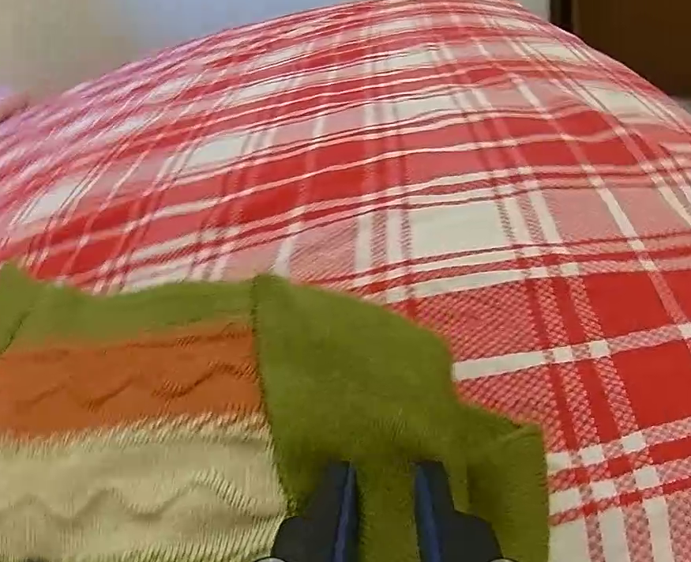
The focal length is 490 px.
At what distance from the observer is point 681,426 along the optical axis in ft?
0.398

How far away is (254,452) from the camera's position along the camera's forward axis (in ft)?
0.390

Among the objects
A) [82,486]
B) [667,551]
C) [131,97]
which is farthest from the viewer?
[131,97]

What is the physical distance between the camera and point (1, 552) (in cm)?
10.1

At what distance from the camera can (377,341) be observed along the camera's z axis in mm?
143

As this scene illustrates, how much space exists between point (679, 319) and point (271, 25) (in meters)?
1.041

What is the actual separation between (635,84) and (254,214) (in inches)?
14.36

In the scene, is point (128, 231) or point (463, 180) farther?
point (128, 231)

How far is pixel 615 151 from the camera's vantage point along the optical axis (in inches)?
10.18

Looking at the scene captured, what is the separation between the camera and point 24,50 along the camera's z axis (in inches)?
69.88

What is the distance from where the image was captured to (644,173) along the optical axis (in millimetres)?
236

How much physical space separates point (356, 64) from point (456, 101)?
0.614 feet

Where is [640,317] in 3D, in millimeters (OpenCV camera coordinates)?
(111, 11, 160)

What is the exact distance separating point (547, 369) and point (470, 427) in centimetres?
4.5

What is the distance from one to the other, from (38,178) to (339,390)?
1.697ft

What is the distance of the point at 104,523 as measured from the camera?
4.29 inches

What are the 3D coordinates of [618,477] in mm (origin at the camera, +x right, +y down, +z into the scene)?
(78, 54, 115)

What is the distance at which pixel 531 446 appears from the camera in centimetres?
11.6

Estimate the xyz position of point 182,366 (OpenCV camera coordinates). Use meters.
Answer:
(-0.051, 0.025, 0.142)

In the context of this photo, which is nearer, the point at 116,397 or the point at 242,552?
the point at 242,552

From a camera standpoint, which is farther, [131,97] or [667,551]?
[131,97]

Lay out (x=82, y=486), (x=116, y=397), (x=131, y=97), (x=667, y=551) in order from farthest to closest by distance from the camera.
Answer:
(x=131, y=97), (x=116, y=397), (x=82, y=486), (x=667, y=551)

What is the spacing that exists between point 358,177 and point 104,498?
221 mm
